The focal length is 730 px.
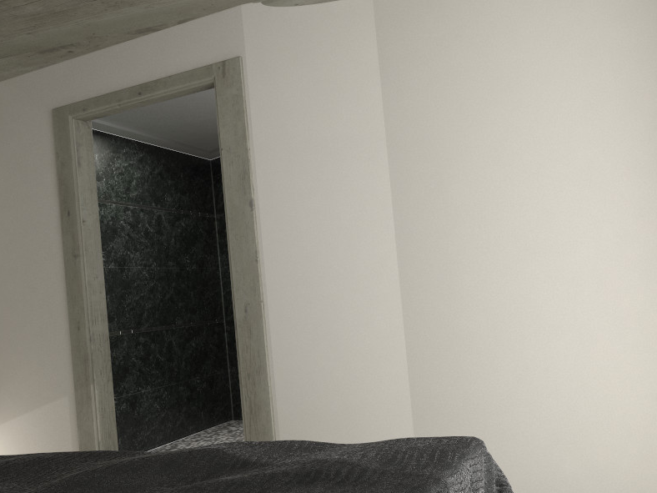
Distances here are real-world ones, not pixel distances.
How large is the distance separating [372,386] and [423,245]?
0.77 m

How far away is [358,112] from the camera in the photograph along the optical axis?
3773 mm

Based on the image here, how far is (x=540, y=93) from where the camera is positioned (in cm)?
326

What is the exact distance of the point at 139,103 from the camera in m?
4.49

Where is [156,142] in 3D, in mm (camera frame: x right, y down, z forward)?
(-1585, -973, 7189)

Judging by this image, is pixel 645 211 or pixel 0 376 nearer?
pixel 645 211

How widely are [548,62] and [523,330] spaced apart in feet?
4.06

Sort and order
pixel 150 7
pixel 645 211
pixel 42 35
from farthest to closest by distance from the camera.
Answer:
pixel 42 35, pixel 150 7, pixel 645 211

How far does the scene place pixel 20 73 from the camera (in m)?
5.02

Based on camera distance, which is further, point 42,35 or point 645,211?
point 42,35

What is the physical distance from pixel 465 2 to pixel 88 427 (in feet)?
10.9

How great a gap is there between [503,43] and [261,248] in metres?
1.63

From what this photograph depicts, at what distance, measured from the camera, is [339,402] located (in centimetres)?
376

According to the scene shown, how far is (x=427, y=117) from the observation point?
141 inches

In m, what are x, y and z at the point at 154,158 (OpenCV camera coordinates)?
(-1.62, -0.83, 7.28)

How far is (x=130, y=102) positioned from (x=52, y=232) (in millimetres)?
1017

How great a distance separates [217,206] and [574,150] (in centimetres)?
542

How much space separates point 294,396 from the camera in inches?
152

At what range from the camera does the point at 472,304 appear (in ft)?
11.3

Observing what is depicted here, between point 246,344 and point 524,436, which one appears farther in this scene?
point 246,344

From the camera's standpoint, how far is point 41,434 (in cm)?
492

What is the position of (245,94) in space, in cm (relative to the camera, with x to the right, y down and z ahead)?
(-43, -81, 404)

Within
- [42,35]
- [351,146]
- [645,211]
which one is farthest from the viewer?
[42,35]
